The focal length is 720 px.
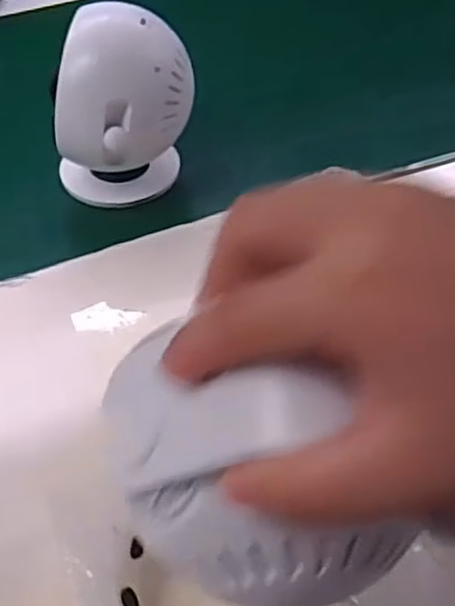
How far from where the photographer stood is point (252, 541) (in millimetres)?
223

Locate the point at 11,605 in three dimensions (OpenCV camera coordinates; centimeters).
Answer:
(-9.9, 13.8, 33.1)

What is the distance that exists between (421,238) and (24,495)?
0.853ft

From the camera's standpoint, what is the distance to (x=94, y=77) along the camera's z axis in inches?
17.56

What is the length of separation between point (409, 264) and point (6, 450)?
10.70 inches

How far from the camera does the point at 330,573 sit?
0.751ft

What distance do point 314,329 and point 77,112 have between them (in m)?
0.33

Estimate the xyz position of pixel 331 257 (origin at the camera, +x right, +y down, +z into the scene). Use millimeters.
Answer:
(25, -11, 176)

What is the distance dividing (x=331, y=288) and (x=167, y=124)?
0.33 m

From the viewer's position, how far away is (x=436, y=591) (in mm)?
342

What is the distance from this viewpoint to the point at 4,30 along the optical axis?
75.9 centimetres

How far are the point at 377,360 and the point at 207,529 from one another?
0.09 metres

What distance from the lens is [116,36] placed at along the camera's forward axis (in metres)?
0.45

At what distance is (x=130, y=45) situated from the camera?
17.62 inches

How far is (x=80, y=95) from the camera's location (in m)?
0.45

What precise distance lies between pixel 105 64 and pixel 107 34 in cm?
2.0

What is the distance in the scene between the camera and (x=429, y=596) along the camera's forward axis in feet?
1.12

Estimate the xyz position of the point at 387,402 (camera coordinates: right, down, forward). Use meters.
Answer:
(0.036, 0.022, 0.174)
